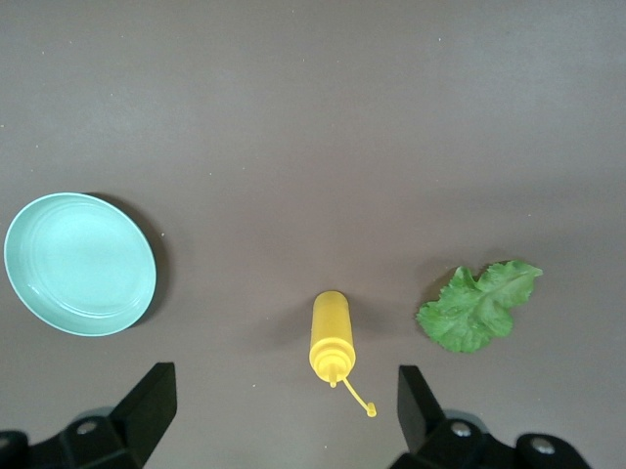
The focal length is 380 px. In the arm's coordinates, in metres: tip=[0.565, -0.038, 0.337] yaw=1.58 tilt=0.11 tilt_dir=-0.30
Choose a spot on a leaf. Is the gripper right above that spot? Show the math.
Leaf: pixel (470, 313)
Where the gripper would land: (313, 224)
Offset right in the image: about 0.212 m
Offset up in the image: about -0.121 m
Image right, in the arm's axes = (cos(yaw), sin(yaw)) = (cos(1.58), sin(1.58)) = (-0.009, 1.000)
Image up, in the arm's axes = (-sin(yaw), cos(yaw)) = (-1.000, -0.009)
Move = offset right * image right + offset up * image up = 0.212 * (-0.009, 1.000) + (-0.121) * (-1.000, -0.009) = (0.119, 0.213) m
New position = tip + move = (0.565, -0.038) + (0.119, 0.213) = (0.684, 0.175) m
Length of the move = sqrt(0.119^2 + 0.213^2) = 0.244 m
Lined up (within 0.02 m)? 0.244 >= 0.02, so no
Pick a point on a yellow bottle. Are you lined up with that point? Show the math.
Yellow bottle: pixel (331, 356)
Where the gripper would land: (313, 224)
Offset right in the image: about 0.021 m
Offset up in the image: about -0.104 m
Image right, in the arm's axes = (cos(yaw), sin(yaw)) = (cos(1.58), sin(1.58)) = (-0.009, 1.000)
Image up, in the arm's axes = (-sin(yaw), cos(yaw)) = (-1.000, -0.009)
Move = offset right * image right + offset up * image up = 0.021 * (-0.009, 1.000) + (-0.104) * (-1.000, -0.009) = (0.104, 0.022) m
New position = tip + move = (0.565, -0.038) + (0.104, 0.022) = (0.669, -0.016) m
Length of the move = sqrt(0.104^2 + 0.022^2) = 0.106 m
Lined up (within 0.02 m)? 0.106 >= 0.02, so no
